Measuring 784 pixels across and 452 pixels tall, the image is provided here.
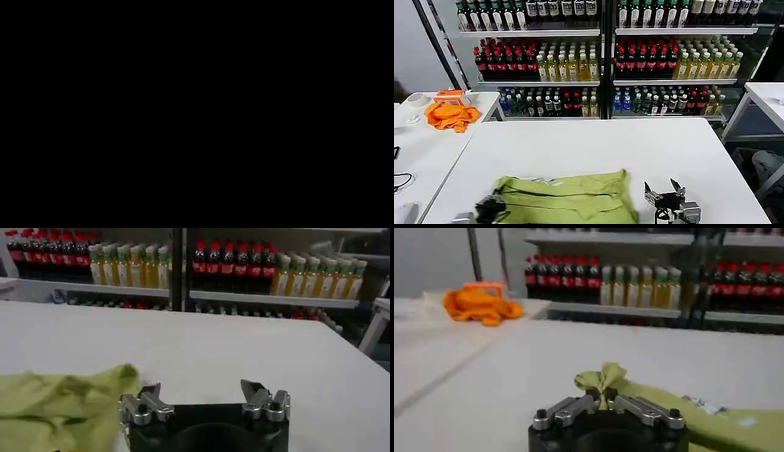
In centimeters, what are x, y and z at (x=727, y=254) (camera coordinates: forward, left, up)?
(119.6, -82.4, 52.9)

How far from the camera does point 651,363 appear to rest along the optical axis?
40.7 cm

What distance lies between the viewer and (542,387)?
1.064 feet

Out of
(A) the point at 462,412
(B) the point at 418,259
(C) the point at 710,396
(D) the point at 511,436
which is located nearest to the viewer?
(D) the point at 511,436

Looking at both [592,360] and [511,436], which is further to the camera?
[592,360]

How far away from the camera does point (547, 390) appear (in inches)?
12.47

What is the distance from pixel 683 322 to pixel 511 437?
101.7 cm

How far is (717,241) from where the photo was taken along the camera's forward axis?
85.7 cm

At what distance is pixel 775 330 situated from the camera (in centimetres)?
122.5

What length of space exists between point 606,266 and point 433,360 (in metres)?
0.942

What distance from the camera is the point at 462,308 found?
2.137 ft

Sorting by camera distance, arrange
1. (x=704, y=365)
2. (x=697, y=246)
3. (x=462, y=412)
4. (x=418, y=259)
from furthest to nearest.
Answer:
(x=418, y=259) → (x=697, y=246) → (x=704, y=365) → (x=462, y=412)

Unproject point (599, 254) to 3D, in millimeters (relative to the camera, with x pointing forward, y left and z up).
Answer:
(1292, -65, 564)

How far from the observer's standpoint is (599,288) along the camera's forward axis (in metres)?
1.088

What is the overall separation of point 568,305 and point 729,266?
2.772 ft

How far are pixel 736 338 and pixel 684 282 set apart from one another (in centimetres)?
57.4

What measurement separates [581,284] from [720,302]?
739 millimetres

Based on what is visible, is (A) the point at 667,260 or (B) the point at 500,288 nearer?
(B) the point at 500,288

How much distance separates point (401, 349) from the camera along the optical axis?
0.422m

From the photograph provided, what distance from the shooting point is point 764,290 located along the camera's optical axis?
993 mm

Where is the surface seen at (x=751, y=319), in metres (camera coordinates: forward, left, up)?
(1.027, -0.833, 0.118)

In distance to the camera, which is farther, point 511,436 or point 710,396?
point 710,396

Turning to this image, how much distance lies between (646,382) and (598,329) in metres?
0.262
